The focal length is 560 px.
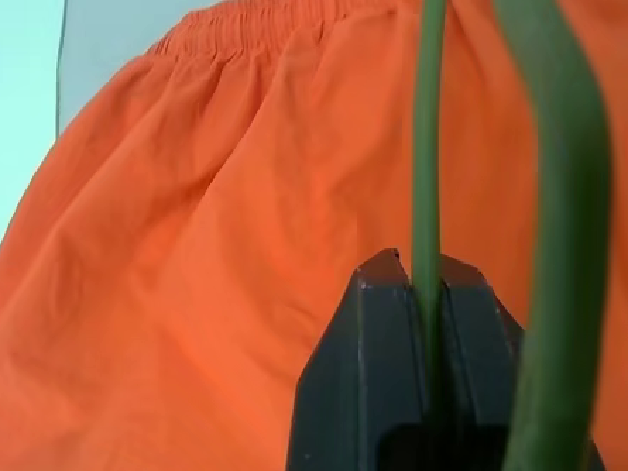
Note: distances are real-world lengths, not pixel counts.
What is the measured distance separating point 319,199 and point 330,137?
0.081 feet

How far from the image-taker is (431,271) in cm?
7.8

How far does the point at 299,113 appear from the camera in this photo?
0.688 ft

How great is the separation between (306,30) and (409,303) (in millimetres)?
186

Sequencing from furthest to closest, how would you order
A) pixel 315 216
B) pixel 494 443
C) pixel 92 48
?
pixel 92 48, pixel 315 216, pixel 494 443

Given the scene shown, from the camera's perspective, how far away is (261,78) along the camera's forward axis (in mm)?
233

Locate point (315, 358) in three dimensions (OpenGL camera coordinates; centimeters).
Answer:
(0.0, -1.5, -6.9)

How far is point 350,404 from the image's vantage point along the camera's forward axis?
62 millimetres

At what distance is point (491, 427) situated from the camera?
59 millimetres

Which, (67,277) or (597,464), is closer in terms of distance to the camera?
(597,464)

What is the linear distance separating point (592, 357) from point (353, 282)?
1.23 inches

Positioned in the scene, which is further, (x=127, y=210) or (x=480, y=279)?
(x=127, y=210)

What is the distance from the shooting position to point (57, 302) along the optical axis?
0.224 meters

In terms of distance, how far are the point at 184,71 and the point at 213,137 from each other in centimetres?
4.0

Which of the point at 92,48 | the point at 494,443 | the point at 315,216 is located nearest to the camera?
the point at 494,443

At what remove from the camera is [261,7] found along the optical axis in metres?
0.247

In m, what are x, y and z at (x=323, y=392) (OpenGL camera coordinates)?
(0.001, -0.018, -0.064)

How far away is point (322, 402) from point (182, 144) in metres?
0.187

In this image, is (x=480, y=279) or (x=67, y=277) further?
(x=67, y=277)

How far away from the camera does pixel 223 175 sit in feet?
0.685

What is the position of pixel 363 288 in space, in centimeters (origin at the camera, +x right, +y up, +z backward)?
(0.7, -0.7, -7.4)

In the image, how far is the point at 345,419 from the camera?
0.200ft
